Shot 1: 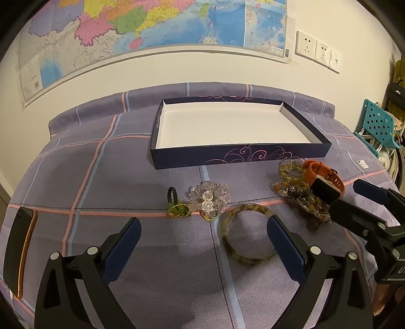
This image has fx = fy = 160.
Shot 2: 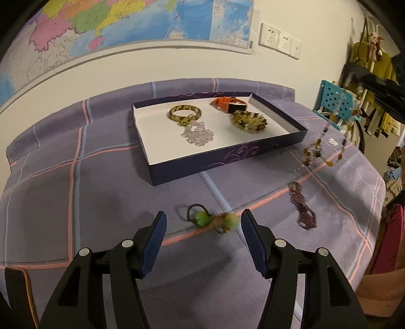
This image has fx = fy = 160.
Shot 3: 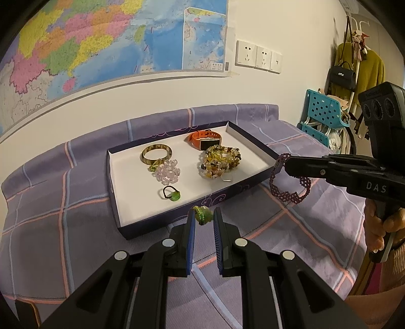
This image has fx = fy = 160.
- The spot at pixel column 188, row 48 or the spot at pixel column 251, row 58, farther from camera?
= spot at pixel column 251, row 58
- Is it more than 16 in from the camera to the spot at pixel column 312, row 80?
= yes
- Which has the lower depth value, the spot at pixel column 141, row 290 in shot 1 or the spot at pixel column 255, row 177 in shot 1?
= spot at pixel column 141, row 290 in shot 1
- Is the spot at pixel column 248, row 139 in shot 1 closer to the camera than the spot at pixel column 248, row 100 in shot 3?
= yes
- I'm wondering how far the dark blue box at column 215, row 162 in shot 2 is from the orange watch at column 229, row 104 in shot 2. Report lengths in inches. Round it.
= 7
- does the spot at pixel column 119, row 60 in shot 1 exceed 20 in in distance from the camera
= no
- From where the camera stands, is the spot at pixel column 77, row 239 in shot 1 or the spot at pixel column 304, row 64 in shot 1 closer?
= spot at pixel column 77, row 239 in shot 1
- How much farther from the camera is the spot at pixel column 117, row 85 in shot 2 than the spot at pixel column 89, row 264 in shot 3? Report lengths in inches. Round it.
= 6
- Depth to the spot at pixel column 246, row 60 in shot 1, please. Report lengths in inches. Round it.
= 13
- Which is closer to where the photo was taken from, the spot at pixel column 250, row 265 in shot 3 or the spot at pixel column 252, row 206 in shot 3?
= spot at pixel column 250, row 265 in shot 3
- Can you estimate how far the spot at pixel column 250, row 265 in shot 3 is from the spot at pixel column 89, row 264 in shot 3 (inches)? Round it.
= 8
